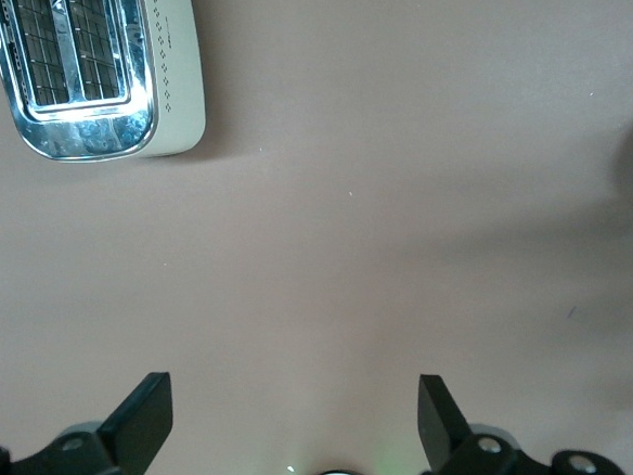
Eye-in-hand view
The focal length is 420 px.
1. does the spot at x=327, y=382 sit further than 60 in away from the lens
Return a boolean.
false
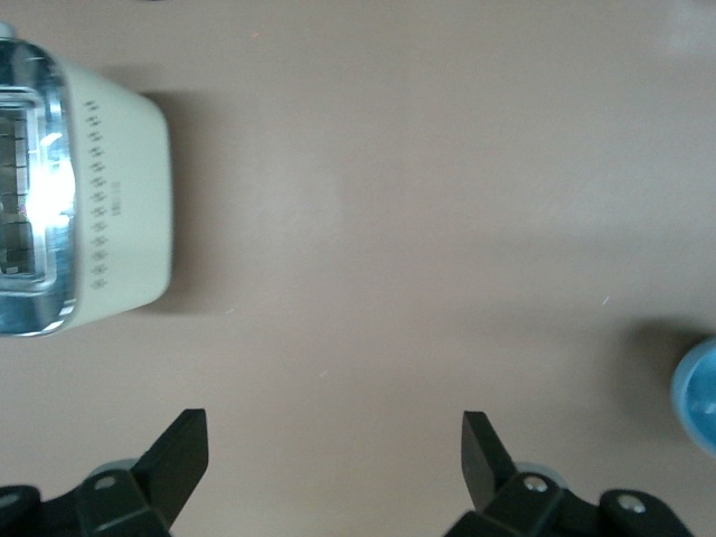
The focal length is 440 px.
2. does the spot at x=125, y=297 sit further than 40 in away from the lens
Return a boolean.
false
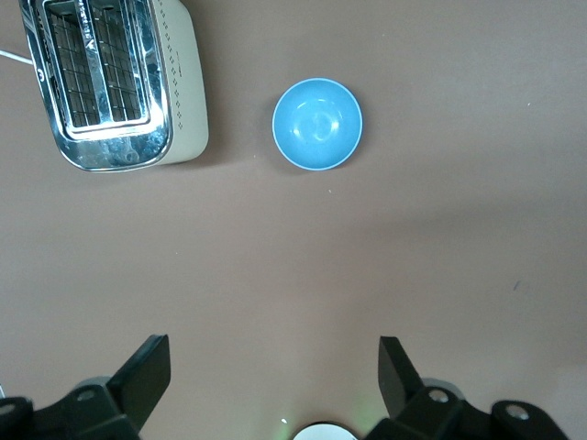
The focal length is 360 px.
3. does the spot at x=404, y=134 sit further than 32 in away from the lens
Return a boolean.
false
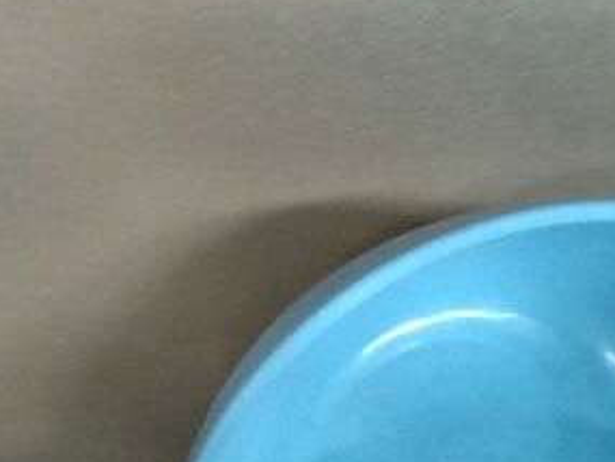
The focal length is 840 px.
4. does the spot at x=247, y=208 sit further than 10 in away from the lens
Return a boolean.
false
